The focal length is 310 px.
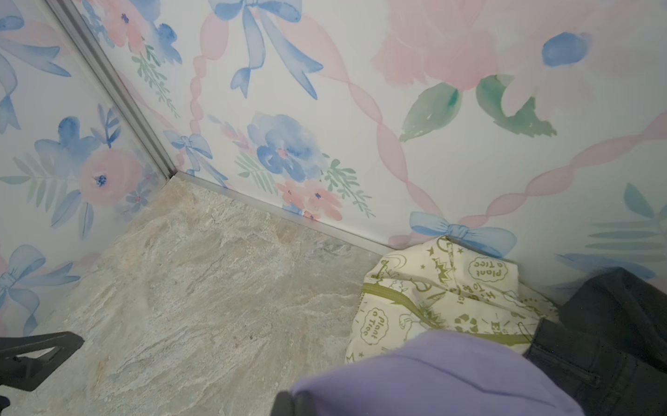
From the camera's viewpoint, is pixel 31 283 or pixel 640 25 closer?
pixel 640 25

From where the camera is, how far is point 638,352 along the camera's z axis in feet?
1.196

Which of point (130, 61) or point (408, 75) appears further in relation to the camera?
point (130, 61)

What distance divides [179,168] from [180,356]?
18.69 inches

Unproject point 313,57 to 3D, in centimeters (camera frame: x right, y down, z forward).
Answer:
(-2.8, -17.4, 40.1)

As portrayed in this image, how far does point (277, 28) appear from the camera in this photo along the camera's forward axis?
395 millimetres

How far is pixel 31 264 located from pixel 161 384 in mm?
381

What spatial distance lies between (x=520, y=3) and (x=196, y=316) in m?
0.570

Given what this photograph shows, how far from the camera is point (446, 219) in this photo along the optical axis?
0.491 m

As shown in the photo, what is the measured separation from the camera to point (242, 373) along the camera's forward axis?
46.0 cm

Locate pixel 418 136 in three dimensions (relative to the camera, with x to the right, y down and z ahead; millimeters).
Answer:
(101, -82, 416)

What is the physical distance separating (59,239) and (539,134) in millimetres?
833

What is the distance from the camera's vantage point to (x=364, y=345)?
1.425ft

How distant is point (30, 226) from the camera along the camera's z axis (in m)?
0.537

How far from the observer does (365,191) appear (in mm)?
530

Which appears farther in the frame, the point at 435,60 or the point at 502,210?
the point at 502,210

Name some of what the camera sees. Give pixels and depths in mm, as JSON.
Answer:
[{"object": "dark grey denim garment", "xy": [643, 366], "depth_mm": 340}]

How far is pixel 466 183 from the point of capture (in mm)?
434
